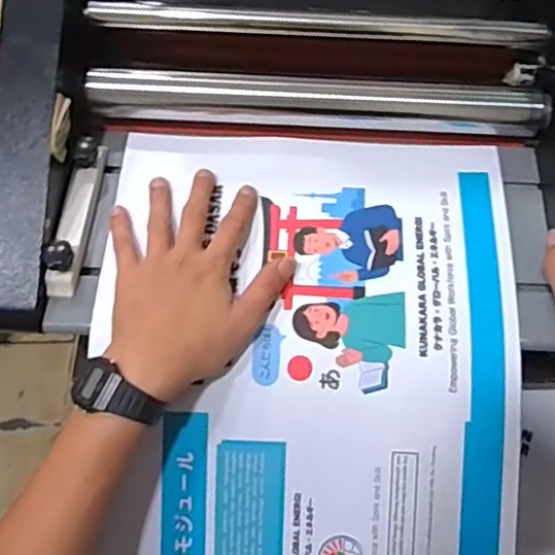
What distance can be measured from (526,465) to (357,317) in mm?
300

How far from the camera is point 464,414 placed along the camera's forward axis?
0.46 m

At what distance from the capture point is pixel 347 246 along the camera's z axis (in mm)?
492

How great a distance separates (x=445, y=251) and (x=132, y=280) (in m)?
0.24

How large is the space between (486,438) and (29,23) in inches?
18.60

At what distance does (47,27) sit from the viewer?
1.580 ft

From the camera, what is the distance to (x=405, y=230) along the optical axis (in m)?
0.49

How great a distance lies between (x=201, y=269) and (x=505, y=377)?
24.0cm

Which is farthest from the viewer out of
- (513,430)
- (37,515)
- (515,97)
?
(515,97)

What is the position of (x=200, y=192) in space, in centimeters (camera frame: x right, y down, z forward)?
(-6.1, -6.9, 49.8)

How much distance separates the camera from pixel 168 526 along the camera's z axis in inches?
18.78

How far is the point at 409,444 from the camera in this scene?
1.505 ft

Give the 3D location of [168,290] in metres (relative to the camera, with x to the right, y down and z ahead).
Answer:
(-0.076, 0.009, 0.443)

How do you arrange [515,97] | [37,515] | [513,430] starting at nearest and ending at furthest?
[37,515], [513,430], [515,97]

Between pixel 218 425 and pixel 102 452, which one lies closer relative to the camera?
pixel 102 452

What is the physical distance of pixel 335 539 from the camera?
1.551ft

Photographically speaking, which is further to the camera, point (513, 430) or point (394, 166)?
point (394, 166)

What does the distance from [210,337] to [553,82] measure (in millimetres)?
354

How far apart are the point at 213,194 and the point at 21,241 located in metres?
0.15

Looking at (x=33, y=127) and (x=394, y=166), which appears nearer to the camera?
(x=33, y=127)

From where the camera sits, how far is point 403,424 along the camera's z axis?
18.04 inches

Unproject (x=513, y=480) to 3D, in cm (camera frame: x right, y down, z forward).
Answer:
(17.7, 15.1, 45.5)

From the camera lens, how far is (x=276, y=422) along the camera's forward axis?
46.5 centimetres
